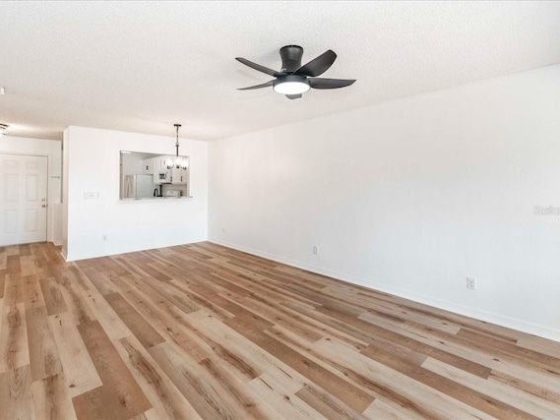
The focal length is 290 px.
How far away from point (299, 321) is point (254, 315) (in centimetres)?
49

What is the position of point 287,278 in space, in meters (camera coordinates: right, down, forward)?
(0.11, 1.03, 4.32)

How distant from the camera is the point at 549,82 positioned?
272 centimetres

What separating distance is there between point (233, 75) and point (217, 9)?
1.03 meters

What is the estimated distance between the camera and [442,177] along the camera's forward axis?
334 cm

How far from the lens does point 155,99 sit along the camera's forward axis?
3.56m

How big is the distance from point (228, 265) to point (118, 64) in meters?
3.37

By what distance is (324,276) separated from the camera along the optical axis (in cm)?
444

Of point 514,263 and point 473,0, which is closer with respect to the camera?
point 473,0

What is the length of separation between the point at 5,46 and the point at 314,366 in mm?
3470

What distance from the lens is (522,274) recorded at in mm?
2899

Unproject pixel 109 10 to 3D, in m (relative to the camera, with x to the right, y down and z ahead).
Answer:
(-1.07, -1.26, 1.78)

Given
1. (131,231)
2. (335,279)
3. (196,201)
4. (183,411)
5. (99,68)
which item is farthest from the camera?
(196,201)

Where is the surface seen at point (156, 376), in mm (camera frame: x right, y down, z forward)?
(-889, 1200, 2058)

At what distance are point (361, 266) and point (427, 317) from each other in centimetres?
111

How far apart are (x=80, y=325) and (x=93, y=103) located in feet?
8.95

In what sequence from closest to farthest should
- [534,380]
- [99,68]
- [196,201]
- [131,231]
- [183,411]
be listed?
[183,411]
[534,380]
[99,68]
[131,231]
[196,201]

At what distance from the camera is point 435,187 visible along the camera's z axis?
3.40m

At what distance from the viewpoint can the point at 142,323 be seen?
111 inches

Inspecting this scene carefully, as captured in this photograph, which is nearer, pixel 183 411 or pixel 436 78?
pixel 183 411

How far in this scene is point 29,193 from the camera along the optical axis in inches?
249

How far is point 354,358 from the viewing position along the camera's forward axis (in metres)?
2.36

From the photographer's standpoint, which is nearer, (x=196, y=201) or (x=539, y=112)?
(x=539, y=112)
